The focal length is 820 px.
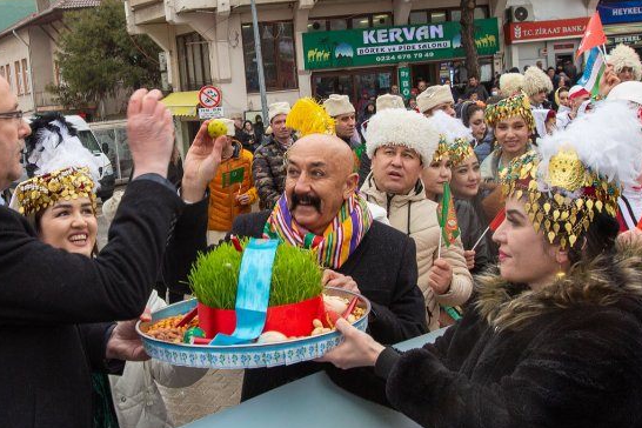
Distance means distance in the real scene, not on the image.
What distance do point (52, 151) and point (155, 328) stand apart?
1.53m

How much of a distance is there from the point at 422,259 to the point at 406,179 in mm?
472

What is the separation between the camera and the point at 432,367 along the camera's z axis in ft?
7.14

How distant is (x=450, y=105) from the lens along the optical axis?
9.12 meters

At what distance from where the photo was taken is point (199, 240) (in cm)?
265

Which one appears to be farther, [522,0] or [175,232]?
[522,0]

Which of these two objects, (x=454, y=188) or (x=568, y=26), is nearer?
(x=454, y=188)

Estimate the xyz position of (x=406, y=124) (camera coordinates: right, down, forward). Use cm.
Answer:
(49, -51, 471)

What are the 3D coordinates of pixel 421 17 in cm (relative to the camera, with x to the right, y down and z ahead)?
(371, -727, 3061)

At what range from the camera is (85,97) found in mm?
36208

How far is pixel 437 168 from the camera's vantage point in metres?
5.16

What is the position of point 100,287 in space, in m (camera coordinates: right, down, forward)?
(-0.54, 0.18, 2.03)

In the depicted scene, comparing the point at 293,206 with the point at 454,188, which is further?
the point at 454,188

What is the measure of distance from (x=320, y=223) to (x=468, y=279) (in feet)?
4.57

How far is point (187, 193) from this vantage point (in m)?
2.54

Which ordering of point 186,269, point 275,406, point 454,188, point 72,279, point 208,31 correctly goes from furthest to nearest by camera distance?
point 208,31, point 454,188, point 186,269, point 275,406, point 72,279

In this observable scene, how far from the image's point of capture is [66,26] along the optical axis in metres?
39.4

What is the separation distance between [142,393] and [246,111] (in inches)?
1033

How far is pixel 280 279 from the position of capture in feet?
7.40

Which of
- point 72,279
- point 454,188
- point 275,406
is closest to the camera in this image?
point 72,279

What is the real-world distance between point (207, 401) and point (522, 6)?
2686 centimetres

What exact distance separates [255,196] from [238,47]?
850 inches

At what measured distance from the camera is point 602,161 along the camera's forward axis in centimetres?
220
